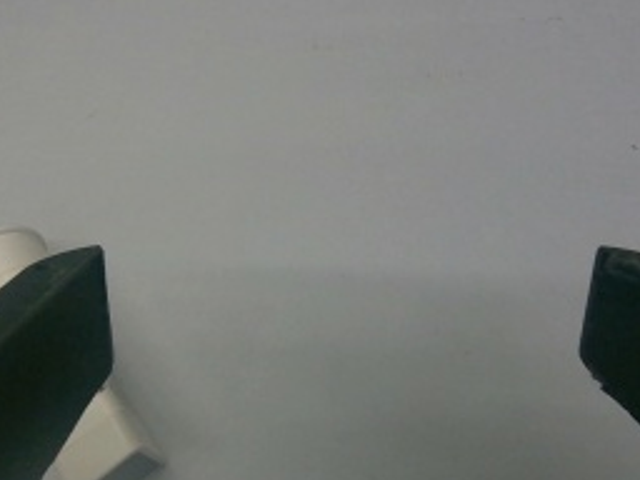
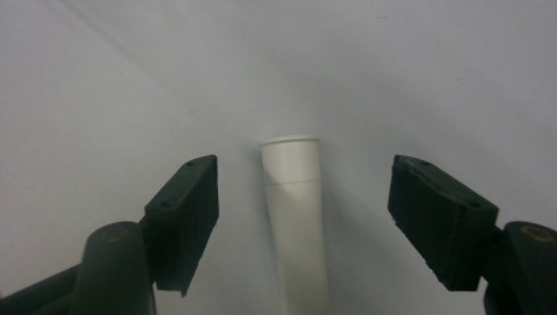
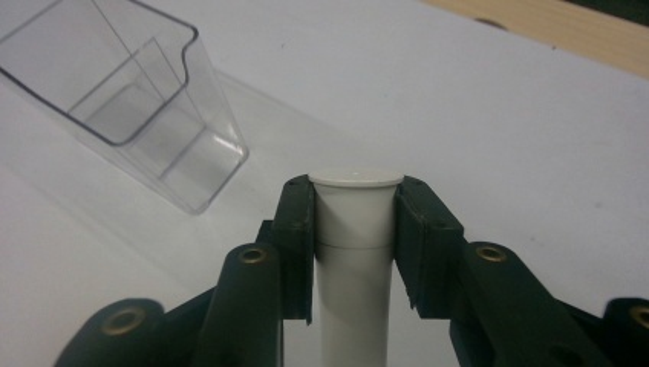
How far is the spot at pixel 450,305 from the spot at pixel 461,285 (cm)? 0.8 cm
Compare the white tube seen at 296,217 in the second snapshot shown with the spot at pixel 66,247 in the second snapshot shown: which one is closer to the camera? the white tube seen at 296,217 in the second snapshot shown
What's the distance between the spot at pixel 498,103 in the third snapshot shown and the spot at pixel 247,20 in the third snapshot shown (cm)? 22.0 cm
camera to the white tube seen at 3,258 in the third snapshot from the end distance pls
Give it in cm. 16.0 cm
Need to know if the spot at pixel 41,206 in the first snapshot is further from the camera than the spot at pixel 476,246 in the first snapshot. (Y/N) Y
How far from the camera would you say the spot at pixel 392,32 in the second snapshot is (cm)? 14.1 cm
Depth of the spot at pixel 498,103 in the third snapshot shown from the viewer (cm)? 24.5 cm
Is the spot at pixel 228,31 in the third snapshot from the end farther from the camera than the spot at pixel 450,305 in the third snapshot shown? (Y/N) Y
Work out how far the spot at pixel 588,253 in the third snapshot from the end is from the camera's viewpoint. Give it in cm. 16.8 cm
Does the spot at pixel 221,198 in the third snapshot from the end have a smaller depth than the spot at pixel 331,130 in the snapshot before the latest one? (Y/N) N
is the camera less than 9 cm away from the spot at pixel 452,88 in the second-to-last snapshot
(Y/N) N
